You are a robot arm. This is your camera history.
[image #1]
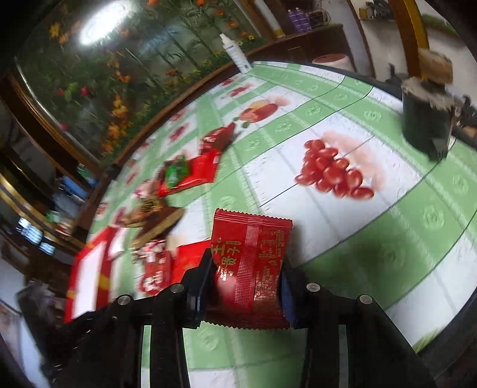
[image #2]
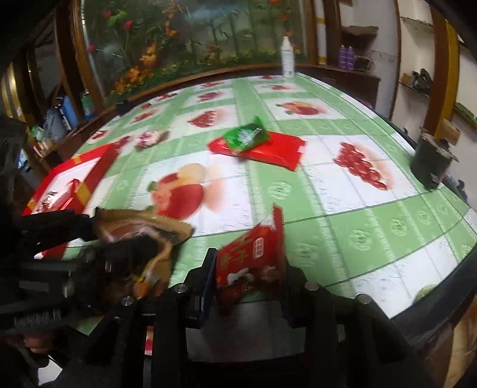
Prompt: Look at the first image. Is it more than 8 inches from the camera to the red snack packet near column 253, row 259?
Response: no

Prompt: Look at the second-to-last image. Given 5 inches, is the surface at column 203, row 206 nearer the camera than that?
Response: no

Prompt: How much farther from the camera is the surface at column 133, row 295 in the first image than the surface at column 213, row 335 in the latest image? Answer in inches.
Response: 4.2 inches

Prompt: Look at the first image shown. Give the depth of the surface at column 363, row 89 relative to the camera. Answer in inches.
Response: 7.0 inches

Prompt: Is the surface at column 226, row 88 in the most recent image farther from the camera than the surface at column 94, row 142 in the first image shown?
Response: no

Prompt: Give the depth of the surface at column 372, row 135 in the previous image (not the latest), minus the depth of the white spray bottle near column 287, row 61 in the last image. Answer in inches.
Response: -14.0 inches

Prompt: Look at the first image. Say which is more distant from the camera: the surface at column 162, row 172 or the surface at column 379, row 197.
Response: the surface at column 162, row 172

